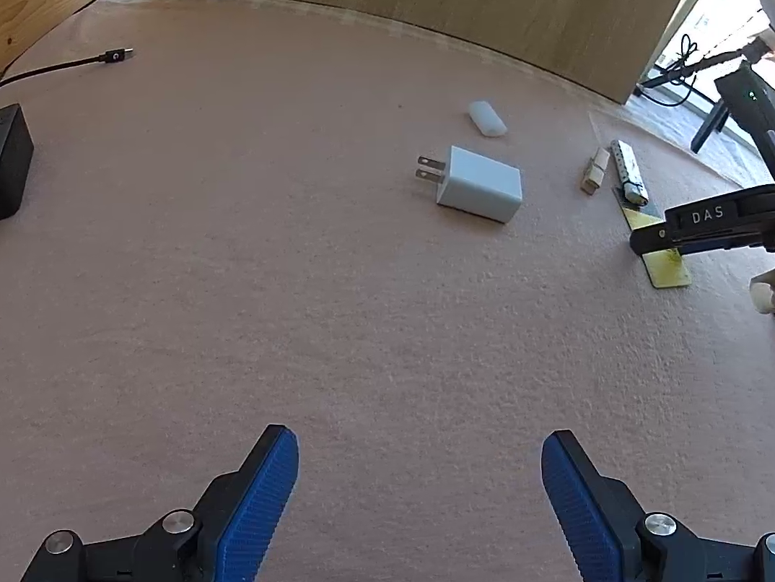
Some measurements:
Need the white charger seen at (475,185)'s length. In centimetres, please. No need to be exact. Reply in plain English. It measures roughly 6 cm.
